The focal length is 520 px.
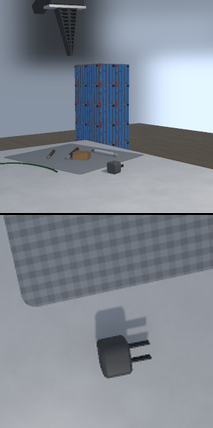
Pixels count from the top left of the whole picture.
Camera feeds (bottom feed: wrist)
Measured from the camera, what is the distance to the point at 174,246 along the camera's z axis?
41.0 cm

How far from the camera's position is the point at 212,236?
1.357ft

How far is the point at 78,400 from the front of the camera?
0.442m

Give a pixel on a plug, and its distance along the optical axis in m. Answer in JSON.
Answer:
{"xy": [118, 356], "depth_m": 0.405}

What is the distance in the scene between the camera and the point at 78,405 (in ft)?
1.457

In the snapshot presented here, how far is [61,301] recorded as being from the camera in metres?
0.408

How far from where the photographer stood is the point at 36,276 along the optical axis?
397 millimetres
